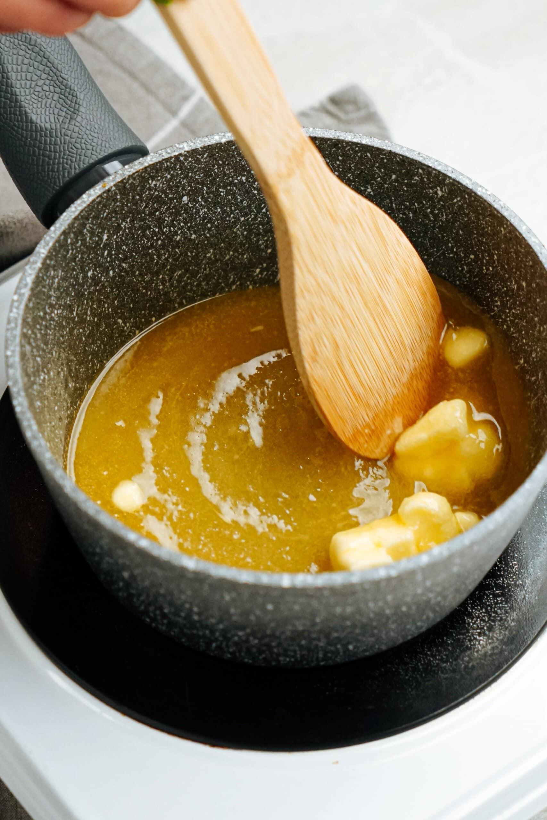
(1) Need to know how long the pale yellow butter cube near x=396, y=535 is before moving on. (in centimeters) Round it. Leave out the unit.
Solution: 4
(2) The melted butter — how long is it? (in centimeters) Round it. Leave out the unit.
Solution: 14
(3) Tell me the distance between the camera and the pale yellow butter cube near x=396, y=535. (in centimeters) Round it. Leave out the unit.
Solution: 35
